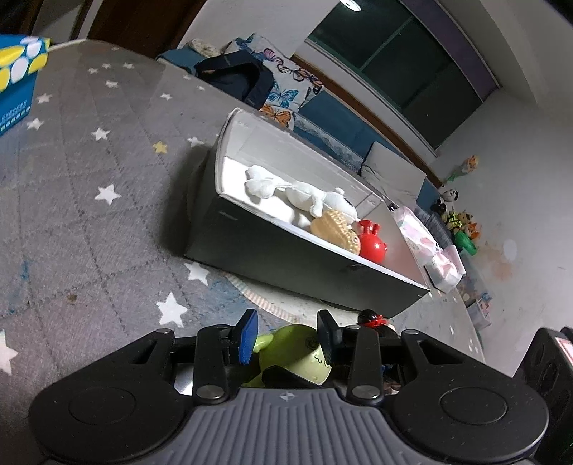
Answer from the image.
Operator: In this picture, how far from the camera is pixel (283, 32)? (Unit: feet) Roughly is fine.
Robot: 5ft.
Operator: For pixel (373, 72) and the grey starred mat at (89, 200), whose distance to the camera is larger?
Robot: Pixel (373, 72).
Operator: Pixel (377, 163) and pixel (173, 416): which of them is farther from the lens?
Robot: Pixel (377, 163).
